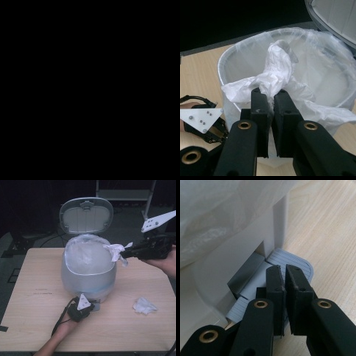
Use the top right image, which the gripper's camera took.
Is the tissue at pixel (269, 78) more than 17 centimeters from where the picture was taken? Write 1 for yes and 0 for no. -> 0
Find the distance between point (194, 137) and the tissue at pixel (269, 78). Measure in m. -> about 0.371 meters
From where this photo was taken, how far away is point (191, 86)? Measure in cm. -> about 49.7 centimeters
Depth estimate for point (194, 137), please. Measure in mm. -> about 404 millimeters
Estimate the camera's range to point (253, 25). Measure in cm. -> about 141.5 centimeters
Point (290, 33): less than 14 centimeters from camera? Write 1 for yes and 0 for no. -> 0
